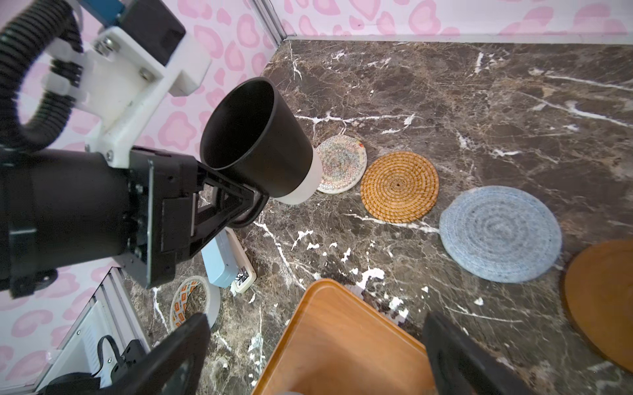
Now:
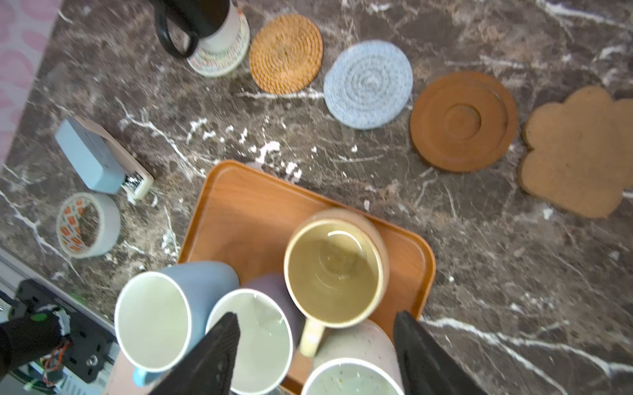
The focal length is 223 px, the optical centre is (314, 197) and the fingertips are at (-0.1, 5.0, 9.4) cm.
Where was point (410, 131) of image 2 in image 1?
[566, 301]
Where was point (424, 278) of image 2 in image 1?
out of view
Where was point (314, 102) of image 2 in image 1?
[427, 236]
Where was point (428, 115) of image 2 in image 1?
[593, 285]
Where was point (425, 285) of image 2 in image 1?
out of view
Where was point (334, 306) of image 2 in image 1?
out of view
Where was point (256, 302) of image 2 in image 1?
out of view
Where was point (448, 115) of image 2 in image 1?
[628, 292]
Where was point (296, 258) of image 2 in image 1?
out of view
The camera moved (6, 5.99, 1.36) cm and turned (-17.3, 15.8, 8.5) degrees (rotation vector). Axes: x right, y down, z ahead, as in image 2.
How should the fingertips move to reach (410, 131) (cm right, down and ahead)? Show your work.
Same point in image 1: (566, 301)
Lens distortion: small, but non-square pixels can throw off triangulation
Depth ≈ 26.2 cm
Right of the camera ≈ 11.4 cm
Down from the camera ≈ -7.3 cm
Offset = (right, down, depth) − fingertips = (11.4, -7.3, 26.2) − (-0.1, 5.0, 9.4) = (11.5, -12.3, 16.8) cm
If I closed now, would that point be between the fingertips? no
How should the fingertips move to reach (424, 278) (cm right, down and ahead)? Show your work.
Same point in image 1: out of view, so can't triangulate
Depth ≈ 25.1 cm
Right of the camera ≈ 12.4 cm
Down from the camera ≈ 8.6 cm
Offset = (right, down, depth) − fingertips = (12.4, 8.6, 25.1) − (-0.1, 5.0, 9.4) = (12.5, 3.6, 15.7) cm
If I closed now, would that point be between the fingertips? no
